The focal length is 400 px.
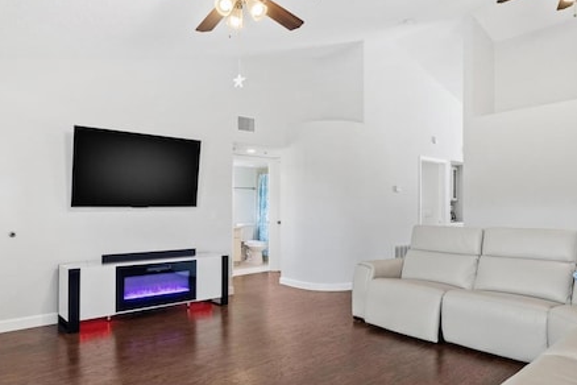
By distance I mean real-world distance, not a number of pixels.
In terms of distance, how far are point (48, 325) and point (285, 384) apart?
267 cm

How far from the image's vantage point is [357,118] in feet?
19.6

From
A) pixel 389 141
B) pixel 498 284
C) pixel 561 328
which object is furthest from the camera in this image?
pixel 389 141

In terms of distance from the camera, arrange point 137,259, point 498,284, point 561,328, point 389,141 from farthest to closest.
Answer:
point 389,141 > point 137,259 > point 498,284 > point 561,328

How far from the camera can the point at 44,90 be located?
12.8 feet

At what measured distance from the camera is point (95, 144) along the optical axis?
4.05 meters

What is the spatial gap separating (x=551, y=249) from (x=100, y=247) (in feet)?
14.2

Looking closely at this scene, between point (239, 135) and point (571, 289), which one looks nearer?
point (571, 289)

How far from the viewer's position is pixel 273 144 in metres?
5.92

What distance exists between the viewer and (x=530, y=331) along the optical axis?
9.72 ft

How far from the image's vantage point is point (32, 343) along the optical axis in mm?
3328

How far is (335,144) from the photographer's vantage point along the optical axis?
5719 millimetres

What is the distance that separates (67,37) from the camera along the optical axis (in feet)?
11.5

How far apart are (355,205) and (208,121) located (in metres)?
2.38

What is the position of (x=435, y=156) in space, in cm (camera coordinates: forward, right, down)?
(731, 263, -64)

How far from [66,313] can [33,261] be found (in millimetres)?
637

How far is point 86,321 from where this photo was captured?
3.94m

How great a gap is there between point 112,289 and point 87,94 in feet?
6.84

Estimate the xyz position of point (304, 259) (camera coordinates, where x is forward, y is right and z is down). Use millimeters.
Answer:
(5677, 227, 958)

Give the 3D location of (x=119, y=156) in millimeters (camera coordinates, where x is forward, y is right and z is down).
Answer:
(4241, -1844, -390)

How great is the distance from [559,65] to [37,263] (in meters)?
6.51

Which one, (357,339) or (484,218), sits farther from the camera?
(484,218)

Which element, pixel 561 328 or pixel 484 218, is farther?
pixel 484 218
